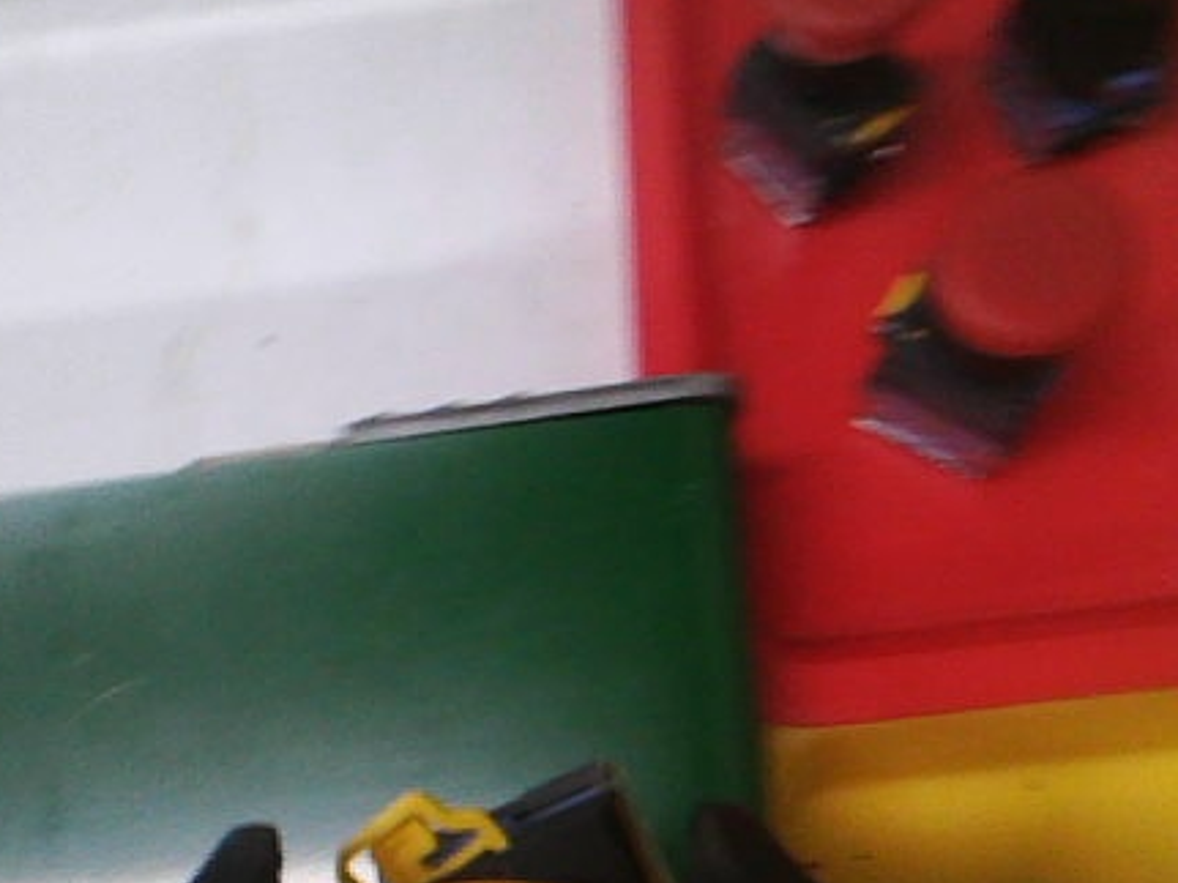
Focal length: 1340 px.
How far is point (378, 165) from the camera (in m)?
0.365
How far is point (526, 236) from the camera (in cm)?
35.6
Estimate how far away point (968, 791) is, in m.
0.305
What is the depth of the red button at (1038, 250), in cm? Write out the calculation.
Physical size ≈ 3.9 cm
Endpoints: (984, 351), (1079, 175)
Apparent size = √((1079 - 984)² + (351 - 175)²) = 200 px
Distance from the camera = focal length · physical size / apparent size = 1340 · 3.9 / 200 = 26.1 cm
